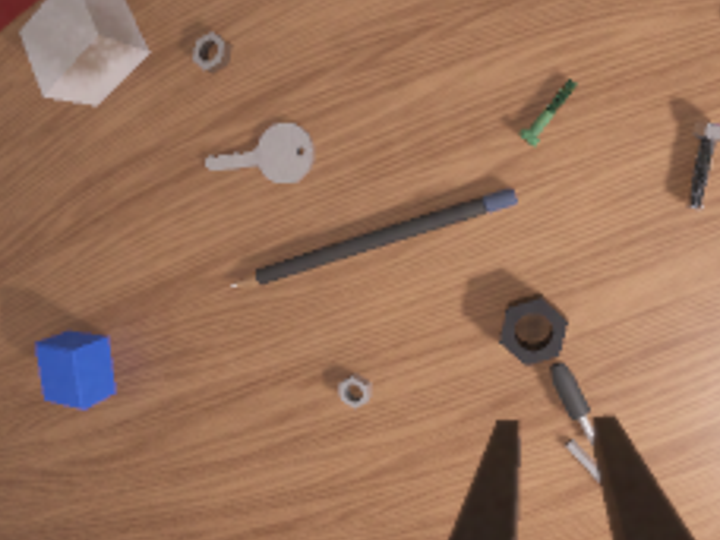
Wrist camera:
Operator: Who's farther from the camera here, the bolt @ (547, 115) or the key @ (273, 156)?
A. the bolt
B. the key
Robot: B. the key
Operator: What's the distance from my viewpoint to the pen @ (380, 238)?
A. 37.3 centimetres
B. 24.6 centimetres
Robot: B. 24.6 centimetres
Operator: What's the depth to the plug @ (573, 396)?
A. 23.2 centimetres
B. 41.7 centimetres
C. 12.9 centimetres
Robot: A. 23.2 centimetres
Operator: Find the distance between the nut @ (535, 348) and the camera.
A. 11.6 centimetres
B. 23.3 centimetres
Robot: B. 23.3 centimetres
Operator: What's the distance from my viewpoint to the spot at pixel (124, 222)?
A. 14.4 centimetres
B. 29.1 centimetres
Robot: B. 29.1 centimetres
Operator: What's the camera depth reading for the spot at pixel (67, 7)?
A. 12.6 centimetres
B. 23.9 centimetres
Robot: B. 23.9 centimetres
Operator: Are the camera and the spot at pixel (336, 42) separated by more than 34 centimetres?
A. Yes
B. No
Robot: B. No
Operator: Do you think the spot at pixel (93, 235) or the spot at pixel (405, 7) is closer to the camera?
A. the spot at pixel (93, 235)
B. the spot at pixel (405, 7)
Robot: B. the spot at pixel (405, 7)
